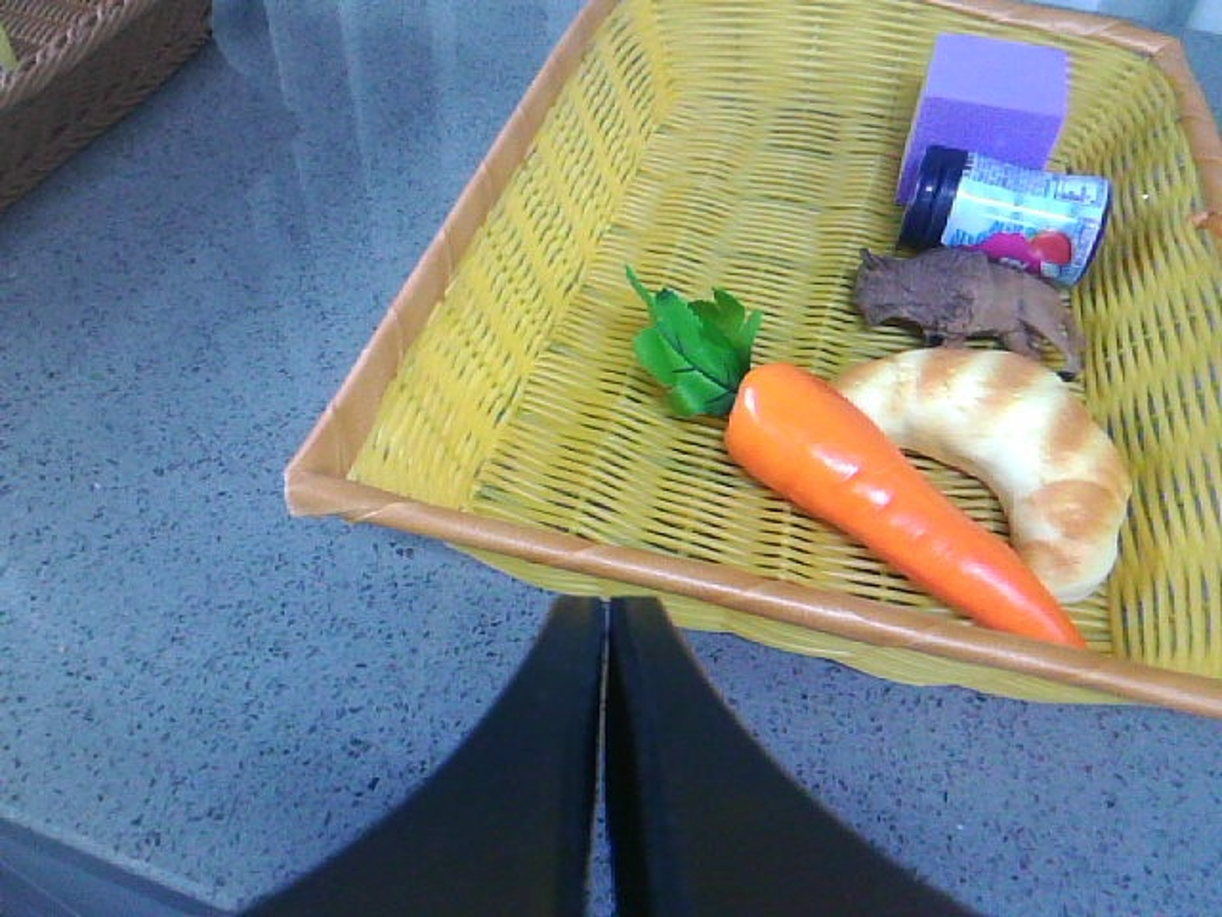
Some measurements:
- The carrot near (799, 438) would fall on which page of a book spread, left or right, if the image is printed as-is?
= right
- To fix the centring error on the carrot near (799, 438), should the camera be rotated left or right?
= right
